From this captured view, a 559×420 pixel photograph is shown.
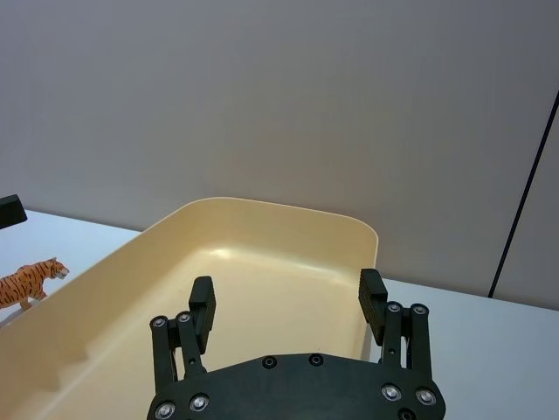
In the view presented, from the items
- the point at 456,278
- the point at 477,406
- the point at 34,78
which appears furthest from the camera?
the point at 34,78

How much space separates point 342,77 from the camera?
365 millimetres

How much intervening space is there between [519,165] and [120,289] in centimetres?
43.9

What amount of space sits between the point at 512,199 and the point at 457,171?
0.220 feet

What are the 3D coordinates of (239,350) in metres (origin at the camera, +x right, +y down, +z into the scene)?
(-0.041, 0.140, 0.341)

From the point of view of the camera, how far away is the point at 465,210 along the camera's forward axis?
0.394 meters

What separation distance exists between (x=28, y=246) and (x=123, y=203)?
5.67 inches

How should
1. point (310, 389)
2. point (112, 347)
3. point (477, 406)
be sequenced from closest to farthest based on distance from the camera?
1. point (310, 389)
2. point (477, 406)
3. point (112, 347)

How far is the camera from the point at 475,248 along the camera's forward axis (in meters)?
0.410

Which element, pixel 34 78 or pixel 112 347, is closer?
pixel 112 347

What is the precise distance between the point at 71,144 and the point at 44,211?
0.154 m

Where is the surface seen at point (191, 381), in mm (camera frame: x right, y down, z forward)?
(-29, 56, 111)

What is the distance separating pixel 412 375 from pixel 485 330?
13.07 inches

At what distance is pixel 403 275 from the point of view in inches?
17.81

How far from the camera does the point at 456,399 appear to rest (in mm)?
302

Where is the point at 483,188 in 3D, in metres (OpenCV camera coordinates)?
(0.224, -0.024, 0.377)

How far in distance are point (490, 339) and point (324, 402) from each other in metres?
0.346

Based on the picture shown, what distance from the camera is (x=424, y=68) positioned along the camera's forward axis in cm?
34.1

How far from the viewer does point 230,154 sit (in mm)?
444

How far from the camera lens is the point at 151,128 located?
0.457 metres

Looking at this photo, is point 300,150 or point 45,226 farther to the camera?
point 45,226

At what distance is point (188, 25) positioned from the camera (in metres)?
0.383

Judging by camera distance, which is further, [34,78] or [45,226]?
[45,226]
